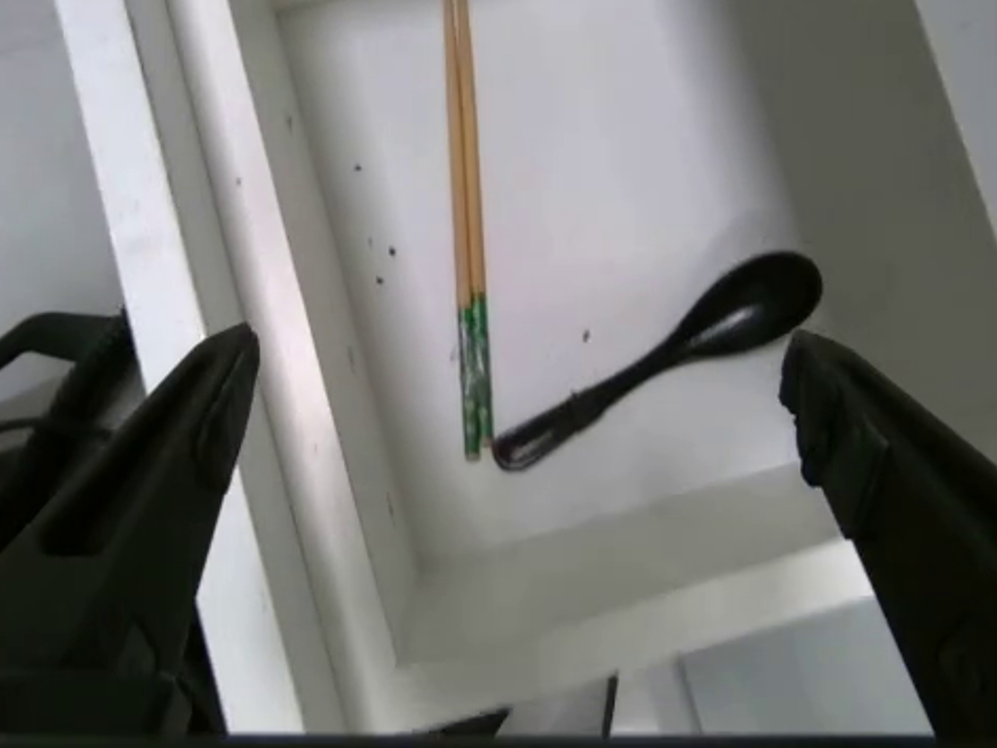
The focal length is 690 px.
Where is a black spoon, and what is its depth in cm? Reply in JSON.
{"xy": [759, 303], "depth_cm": 32.6}
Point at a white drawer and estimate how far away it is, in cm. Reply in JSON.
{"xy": [717, 123], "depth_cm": 34.7}
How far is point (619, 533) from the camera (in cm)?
28.7
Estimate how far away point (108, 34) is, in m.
0.17
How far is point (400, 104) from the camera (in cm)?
35.5
